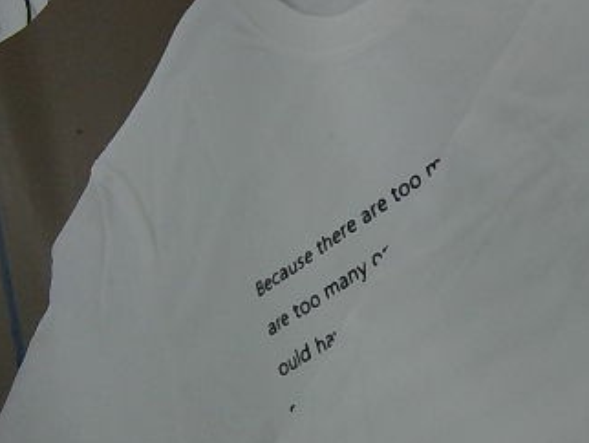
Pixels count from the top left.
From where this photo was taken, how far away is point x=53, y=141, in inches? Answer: 25.1in from the camera.
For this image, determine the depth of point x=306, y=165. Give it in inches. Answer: I'd say 18.1in.
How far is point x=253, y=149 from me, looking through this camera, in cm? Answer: Point x=253, y=149 sits about 49.0cm away.
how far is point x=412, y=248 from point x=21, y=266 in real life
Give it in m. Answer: Straight line: 0.357m.
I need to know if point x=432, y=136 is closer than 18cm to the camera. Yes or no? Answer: no
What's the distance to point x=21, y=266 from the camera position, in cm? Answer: Approximately 65.5cm.
